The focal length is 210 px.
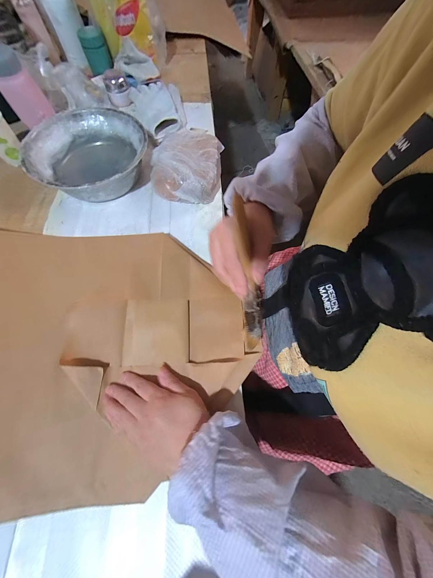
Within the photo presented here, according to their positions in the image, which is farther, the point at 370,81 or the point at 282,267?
the point at 282,267

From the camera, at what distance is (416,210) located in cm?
14.5

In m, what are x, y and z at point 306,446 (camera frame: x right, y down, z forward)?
(0.145, 0.253, 0.329)

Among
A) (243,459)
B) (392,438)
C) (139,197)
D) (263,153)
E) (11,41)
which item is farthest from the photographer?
(263,153)

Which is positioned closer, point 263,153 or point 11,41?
point 11,41

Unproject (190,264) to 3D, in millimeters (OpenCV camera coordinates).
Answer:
(-43, -41, 346)

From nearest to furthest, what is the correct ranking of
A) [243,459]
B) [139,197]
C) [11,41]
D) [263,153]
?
[243,459]
[139,197]
[11,41]
[263,153]

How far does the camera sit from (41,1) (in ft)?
1.716

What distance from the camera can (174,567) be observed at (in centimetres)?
23.1

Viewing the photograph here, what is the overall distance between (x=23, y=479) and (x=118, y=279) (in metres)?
0.260

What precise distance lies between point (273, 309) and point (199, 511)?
0.812 ft

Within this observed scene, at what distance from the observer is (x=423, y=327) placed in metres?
0.137

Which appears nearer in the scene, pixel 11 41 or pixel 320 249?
pixel 320 249

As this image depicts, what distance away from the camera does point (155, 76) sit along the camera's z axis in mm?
607

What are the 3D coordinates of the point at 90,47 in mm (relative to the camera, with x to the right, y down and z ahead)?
(-334, -638, 544)

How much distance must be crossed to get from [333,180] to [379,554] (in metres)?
0.310

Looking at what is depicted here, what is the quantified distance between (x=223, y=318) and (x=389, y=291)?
0.210m

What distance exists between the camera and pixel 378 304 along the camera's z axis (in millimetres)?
160

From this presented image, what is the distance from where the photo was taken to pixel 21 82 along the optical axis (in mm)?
416

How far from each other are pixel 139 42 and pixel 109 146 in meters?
0.369

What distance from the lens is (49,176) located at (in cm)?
40.6

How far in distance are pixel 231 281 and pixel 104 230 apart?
12.45 inches

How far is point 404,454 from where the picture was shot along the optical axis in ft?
0.474
